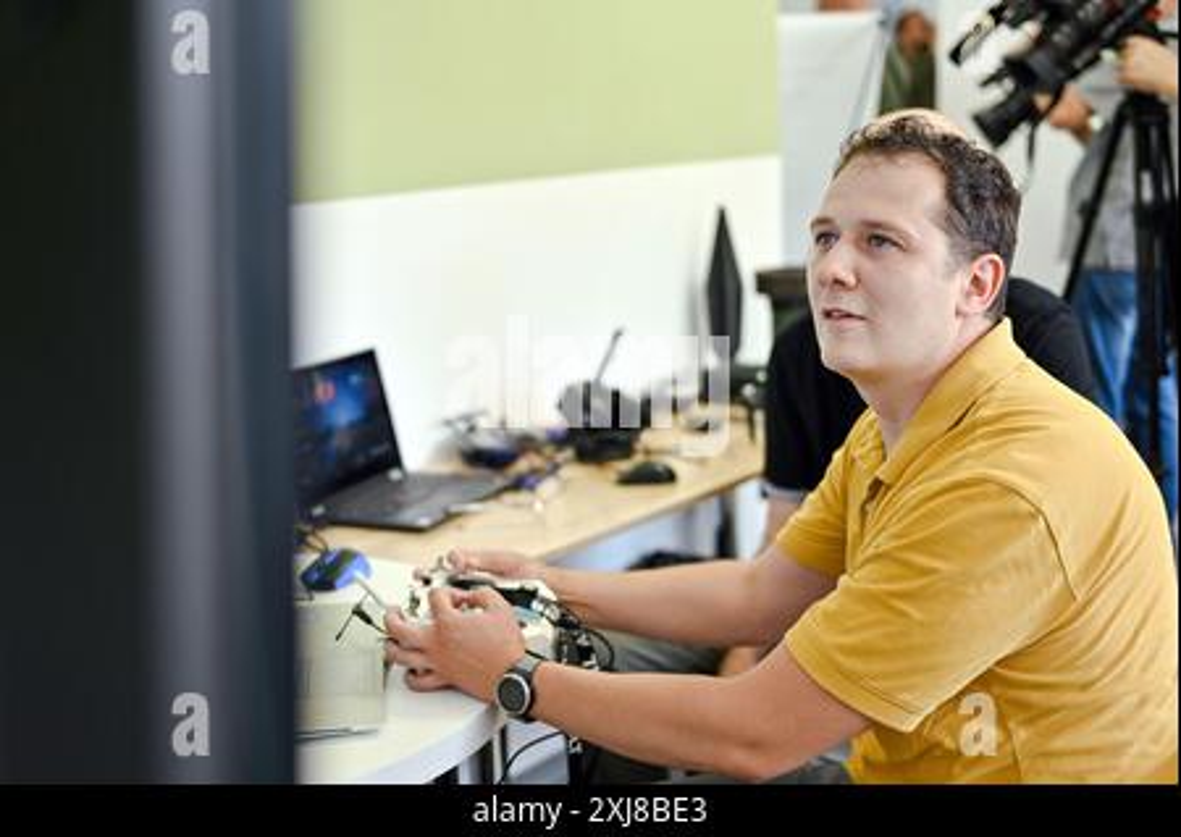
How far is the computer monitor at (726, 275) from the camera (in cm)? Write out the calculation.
Opposite edges: (724, 207), (723, 357)
Real size ≈ 27.0 cm
Apparent size = √((724 − 723)² + (357 − 207)²) = 150 px
Focal length ≈ 1550 px
Depth = focal length × real size ÷ apparent size = 1550 × 27.0 ÷ 150 = 279.0 cm
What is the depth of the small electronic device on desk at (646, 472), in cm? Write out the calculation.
Opposite edges: (618, 473), (676, 473)
Real size ≈ 8.5 cm
Apparent size = 676 − 618 = 58 px
Depth = focal length × real size ÷ apparent size = 1550 × 8.5 ÷ 58 = 227.2 cm
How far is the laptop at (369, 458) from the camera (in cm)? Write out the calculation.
Opposite edges: (296, 480), (506, 480)
Real size ≈ 28.2 cm
Apparent size = 506 − 296 = 210 px
Depth = focal length × real size ÷ apparent size = 1550 × 28.2 ÷ 210 = 208.1 cm
